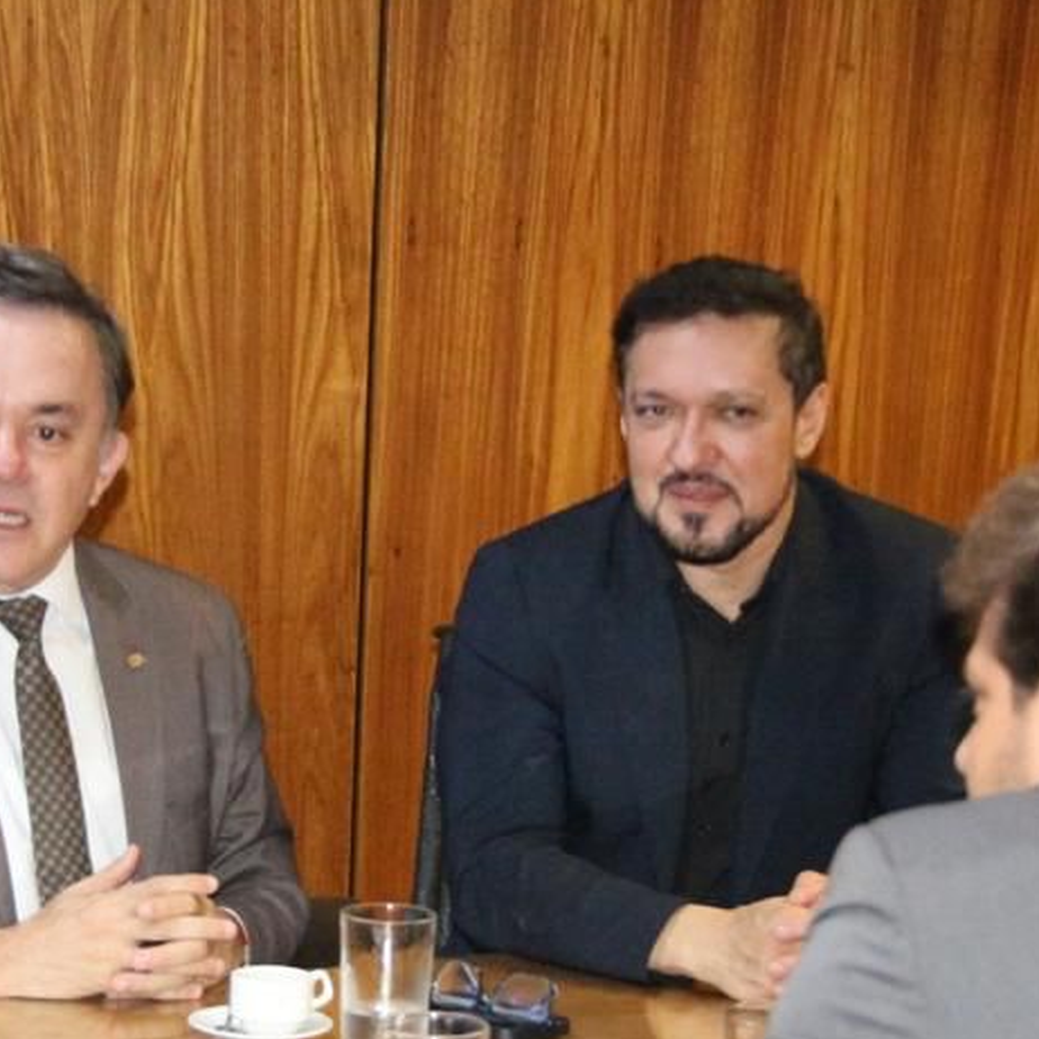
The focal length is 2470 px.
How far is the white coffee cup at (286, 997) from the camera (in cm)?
231.6
